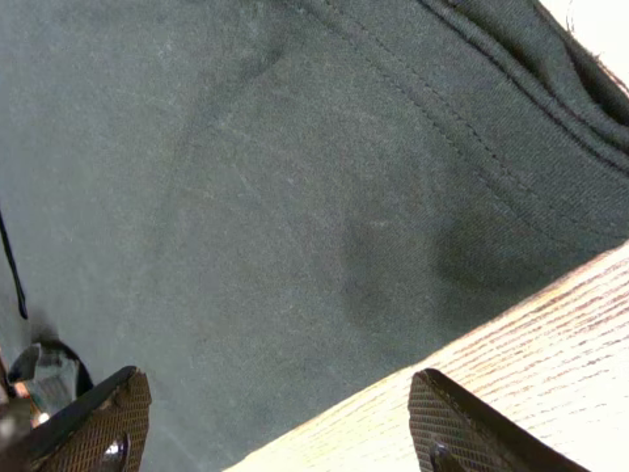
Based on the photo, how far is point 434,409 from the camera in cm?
8.3

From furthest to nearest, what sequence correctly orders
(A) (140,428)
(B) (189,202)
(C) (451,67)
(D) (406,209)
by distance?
(B) (189,202), (D) (406,209), (C) (451,67), (A) (140,428)

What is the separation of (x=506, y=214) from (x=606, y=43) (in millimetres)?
43

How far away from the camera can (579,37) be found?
99 millimetres

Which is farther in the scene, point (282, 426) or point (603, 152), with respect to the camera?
point (282, 426)

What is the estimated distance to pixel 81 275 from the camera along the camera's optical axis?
297 mm

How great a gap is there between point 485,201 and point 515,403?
0.065 metres

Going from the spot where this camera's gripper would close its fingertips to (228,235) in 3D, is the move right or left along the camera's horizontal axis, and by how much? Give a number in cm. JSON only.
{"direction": "left", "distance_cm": 3.0}

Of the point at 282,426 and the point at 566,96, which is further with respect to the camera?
the point at 282,426

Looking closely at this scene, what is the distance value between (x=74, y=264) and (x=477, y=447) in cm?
30.7

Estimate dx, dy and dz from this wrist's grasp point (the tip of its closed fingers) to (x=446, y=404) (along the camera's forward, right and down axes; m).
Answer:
(-0.017, 0.032, -0.004)

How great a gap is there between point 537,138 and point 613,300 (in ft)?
0.149

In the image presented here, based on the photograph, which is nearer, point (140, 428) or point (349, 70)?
point (140, 428)

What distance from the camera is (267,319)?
0.626 ft

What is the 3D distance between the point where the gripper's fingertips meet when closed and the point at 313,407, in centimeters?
10.7

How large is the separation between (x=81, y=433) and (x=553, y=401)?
127 mm

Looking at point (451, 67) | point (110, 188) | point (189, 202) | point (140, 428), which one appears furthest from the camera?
point (110, 188)

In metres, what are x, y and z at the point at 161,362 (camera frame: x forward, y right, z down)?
(0.265, -0.098, 0.081)

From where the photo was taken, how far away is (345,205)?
0.148 meters

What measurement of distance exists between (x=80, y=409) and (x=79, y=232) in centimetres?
24.5

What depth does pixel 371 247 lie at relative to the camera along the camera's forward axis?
0.485ft

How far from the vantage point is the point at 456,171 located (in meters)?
0.122

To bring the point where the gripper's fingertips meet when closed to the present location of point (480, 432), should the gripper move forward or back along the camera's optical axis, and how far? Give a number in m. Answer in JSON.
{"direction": "back", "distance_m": 0.028}

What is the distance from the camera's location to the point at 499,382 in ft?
0.451

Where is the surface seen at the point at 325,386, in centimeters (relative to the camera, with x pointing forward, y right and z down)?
(18.3, 0.4, 6.4)

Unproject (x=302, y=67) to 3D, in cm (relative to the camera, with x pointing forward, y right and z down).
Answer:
(14.1, -0.4, -5.6)

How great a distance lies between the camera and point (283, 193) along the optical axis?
0.163 meters
